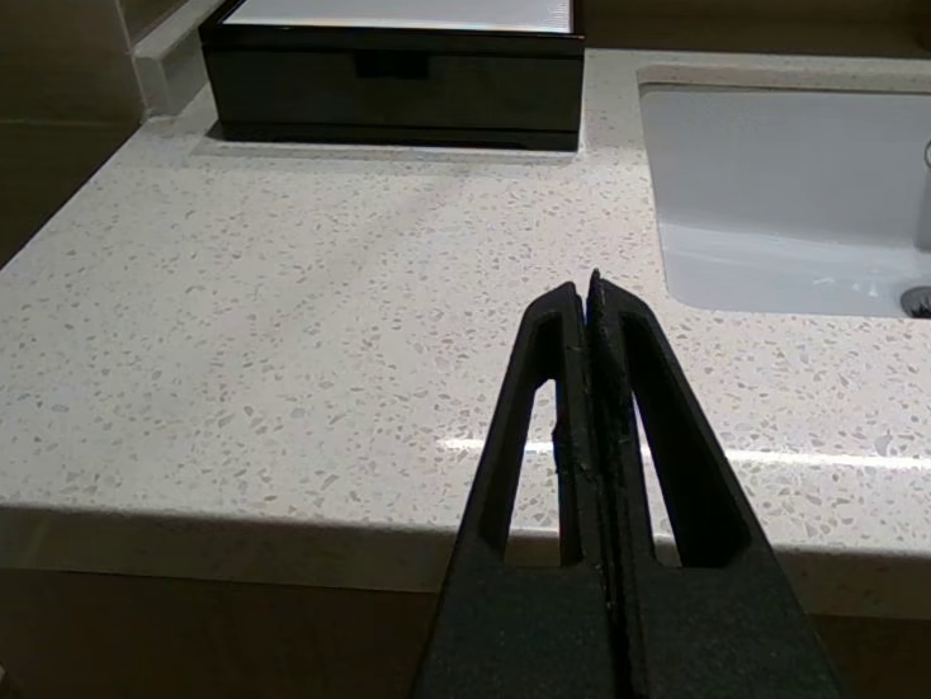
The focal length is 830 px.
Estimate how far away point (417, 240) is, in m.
0.41
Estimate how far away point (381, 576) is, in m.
0.29
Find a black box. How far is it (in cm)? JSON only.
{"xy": [411, 86], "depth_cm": 46.8}
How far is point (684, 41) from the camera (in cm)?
63.6
